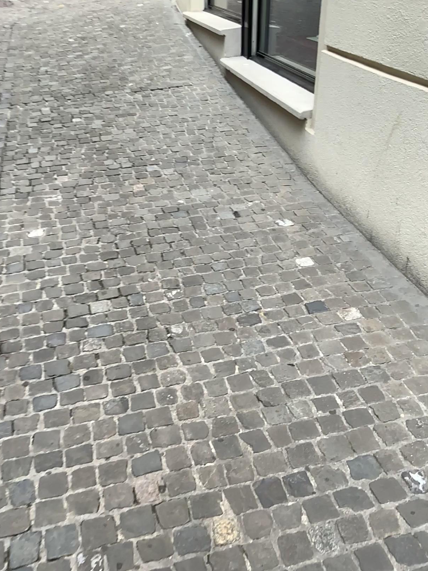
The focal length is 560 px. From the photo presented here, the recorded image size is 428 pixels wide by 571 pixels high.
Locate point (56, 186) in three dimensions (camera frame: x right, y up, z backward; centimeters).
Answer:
(-112, 71, -397)

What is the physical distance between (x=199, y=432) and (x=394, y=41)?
2063mm

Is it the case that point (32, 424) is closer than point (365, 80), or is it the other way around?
point (32, 424)

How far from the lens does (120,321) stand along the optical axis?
2.61 metres

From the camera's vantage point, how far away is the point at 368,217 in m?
3.19

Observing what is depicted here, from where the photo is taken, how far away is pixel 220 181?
401cm

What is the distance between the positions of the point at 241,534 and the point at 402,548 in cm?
46

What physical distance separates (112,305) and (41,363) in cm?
49

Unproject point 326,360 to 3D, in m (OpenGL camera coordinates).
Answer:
(0.46, -0.31, -2.32)

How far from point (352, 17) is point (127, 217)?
1740 mm

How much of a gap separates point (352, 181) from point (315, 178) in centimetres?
63

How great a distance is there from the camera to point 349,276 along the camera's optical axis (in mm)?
2892

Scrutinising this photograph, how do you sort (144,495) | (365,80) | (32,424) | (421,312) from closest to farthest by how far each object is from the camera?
(144,495) < (32,424) < (421,312) < (365,80)

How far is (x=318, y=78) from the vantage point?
359 cm

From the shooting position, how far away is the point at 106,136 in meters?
4.75

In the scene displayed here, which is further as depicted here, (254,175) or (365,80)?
(254,175)

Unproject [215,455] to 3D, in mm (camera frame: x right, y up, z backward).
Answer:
(4, -578, -1923)

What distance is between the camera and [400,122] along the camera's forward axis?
9.02 feet

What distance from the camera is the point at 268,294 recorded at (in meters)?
2.76

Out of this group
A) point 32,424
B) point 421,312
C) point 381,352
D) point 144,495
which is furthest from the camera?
point 421,312

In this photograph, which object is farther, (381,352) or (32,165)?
(32,165)

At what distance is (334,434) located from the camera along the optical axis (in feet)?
6.51

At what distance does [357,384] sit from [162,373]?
772 mm
